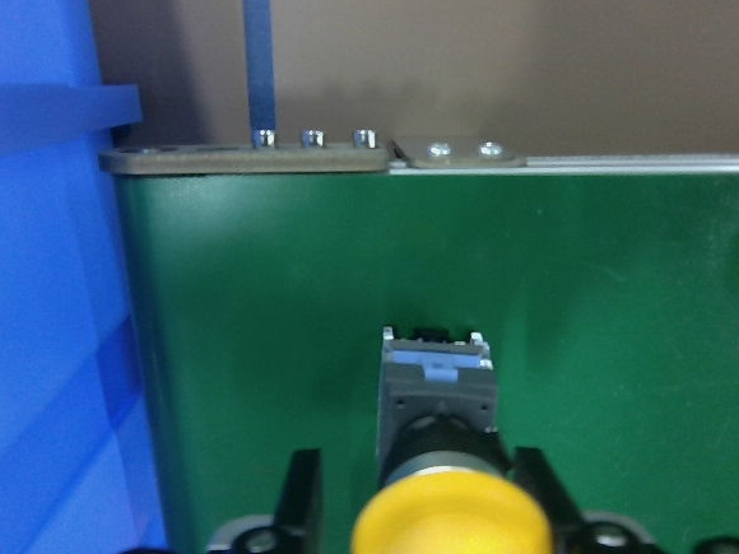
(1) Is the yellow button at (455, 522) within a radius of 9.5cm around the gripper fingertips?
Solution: yep
